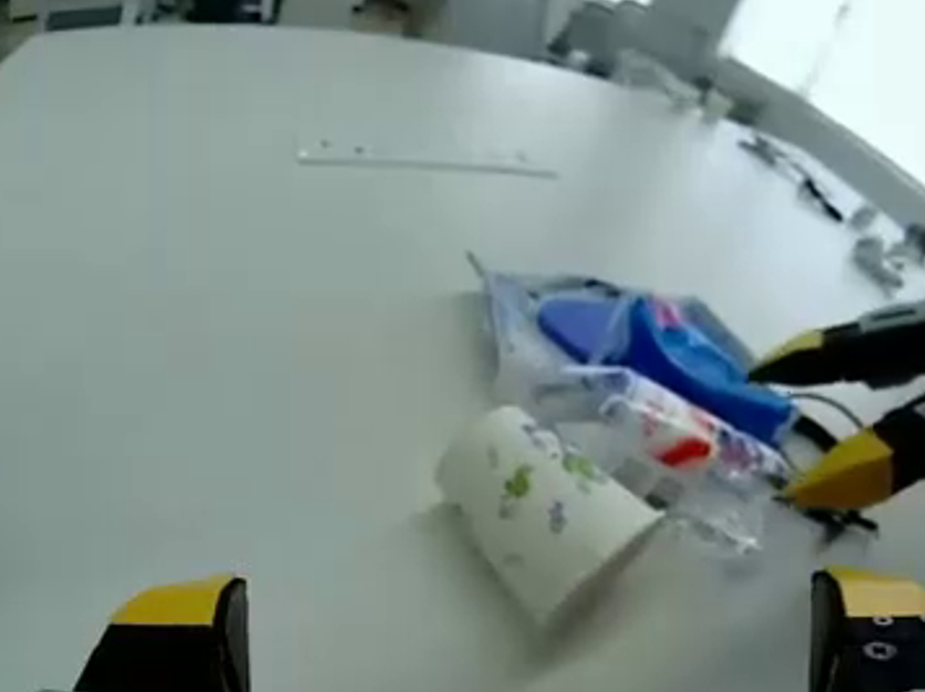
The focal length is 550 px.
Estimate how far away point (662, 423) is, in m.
0.26
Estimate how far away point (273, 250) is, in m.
0.35
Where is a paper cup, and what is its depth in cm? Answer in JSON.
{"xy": [553, 524], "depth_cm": 19.4}
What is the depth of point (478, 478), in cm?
21.6
